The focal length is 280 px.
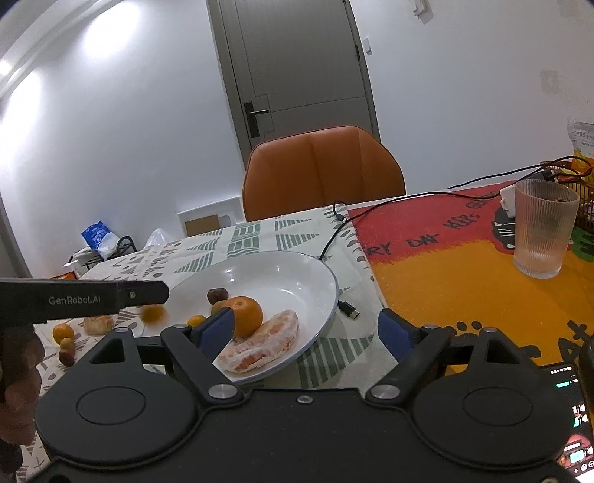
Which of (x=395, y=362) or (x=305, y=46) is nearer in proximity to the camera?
(x=395, y=362)

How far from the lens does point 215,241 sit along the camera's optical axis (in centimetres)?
51.9

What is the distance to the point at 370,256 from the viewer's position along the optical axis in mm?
372

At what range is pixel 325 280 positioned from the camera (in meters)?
0.272

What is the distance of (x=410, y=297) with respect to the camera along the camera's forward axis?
0.277 m

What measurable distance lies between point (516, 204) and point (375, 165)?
0.564 m

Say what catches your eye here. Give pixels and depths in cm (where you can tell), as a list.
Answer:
- dark fruit [217,295]
- mandarin [243,316]: 24.8 cm
- peeled segment [264,346]: 21.9 cm

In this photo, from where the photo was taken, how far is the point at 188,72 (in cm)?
139.1

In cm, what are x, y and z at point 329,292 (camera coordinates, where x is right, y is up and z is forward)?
(2.2, -4.3, 25.4)

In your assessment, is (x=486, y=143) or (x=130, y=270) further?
(x=486, y=143)

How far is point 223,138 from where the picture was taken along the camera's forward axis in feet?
5.232

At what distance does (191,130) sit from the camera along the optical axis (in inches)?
61.03

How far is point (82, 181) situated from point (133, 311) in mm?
2007

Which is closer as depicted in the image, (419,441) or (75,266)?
(419,441)

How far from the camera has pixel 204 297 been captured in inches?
12.58

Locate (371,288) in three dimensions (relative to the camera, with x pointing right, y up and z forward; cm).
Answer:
(6.8, -4.4, 27.9)

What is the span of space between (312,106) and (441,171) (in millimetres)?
926

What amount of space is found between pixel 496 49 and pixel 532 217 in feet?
1.977
